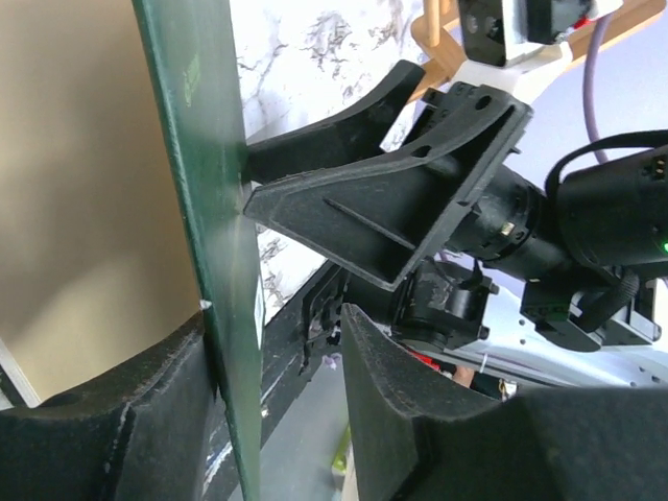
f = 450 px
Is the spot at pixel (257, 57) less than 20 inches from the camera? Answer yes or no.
Yes
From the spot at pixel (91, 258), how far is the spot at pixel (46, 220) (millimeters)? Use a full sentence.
The straight-line distance between the spot at pixel (91, 258) and the spot at pixel (46, 220) is 27 millimeters.
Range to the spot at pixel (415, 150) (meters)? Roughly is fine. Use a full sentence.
Measured from the camera, the spot at pixel (415, 150) is 0.20 meters away.
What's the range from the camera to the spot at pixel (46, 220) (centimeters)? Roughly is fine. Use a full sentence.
The z-distance from the camera to the spot at pixel (46, 220) is 15 centimeters.
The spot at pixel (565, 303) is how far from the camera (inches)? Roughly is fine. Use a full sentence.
The distance from the camera to the spot at pixel (565, 303) is 11 inches.
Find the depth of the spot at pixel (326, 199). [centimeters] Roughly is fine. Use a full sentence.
Looking through the camera, the spot at pixel (326, 199) is about 20 centimeters away.
